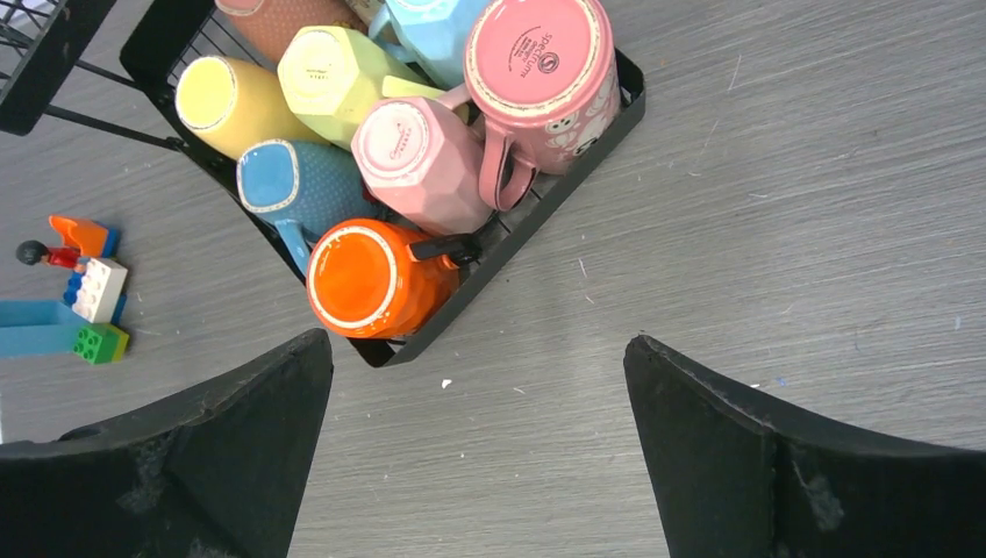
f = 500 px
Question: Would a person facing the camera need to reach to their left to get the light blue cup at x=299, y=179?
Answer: no

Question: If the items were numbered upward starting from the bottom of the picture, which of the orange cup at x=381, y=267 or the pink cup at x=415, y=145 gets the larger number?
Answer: the pink cup

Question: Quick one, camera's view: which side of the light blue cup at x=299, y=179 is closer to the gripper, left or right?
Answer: right

